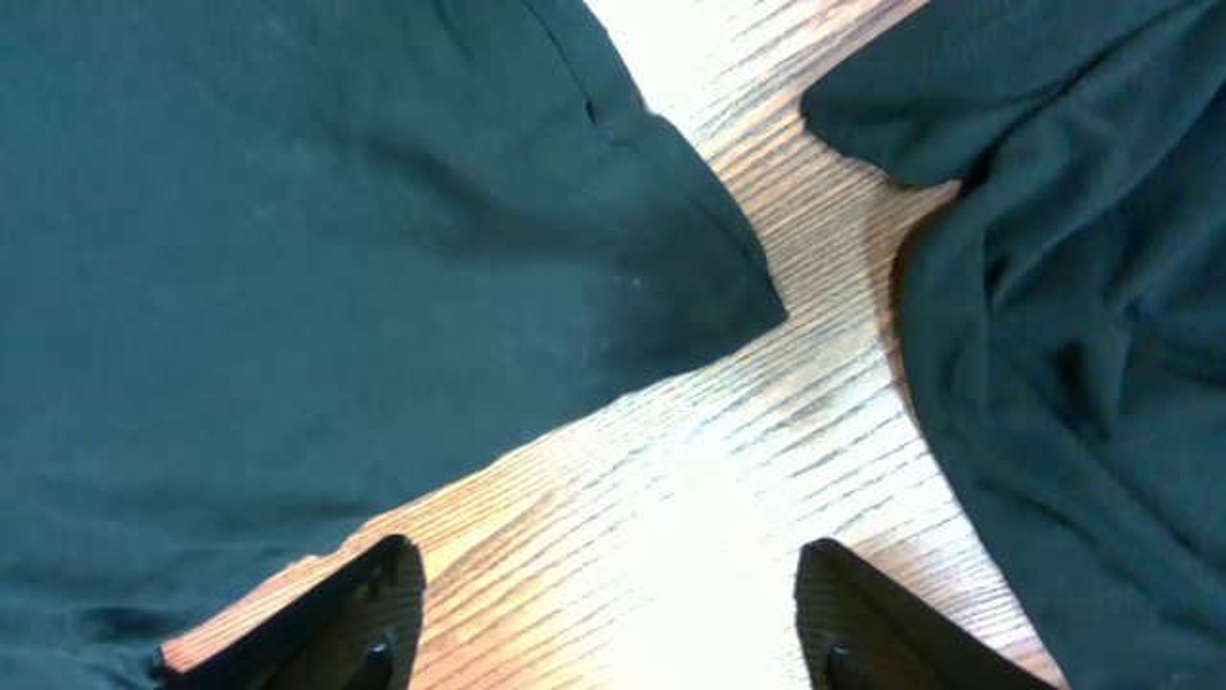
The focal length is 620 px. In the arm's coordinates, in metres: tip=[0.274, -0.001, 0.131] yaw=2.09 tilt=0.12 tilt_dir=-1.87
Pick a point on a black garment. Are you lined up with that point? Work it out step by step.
Black garment: pixel (1044, 98)
Spot straight below the gripper: (642, 311)
Error right in the picture: about 0.112 m
Error up in the picture: about 0.072 m
Picture right, in the arm's axes = (cos(yaw), sin(yaw)) = (cos(2.09), sin(2.09)) = (-0.496, 0.868)
Picture up, in the arm's axes = (-sin(yaw), cos(yaw)) = (-0.868, -0.496)
Move = error right * picture right + error up * picture up = 0.112 * (-0.496, 0.868) + 0.072 * (-0.868, -0.496) = (-0.118, 0.062) m
Target = tip + move = (0.274, -0.001) + (-0.118, 0.062) = (0.156, 0.061) m
Distance to move = sqrt((-0.118)^2 + 0.062^2) = 0.133 m
Lined up (within 0.02 m)? 0.133 >= 0.02, so no
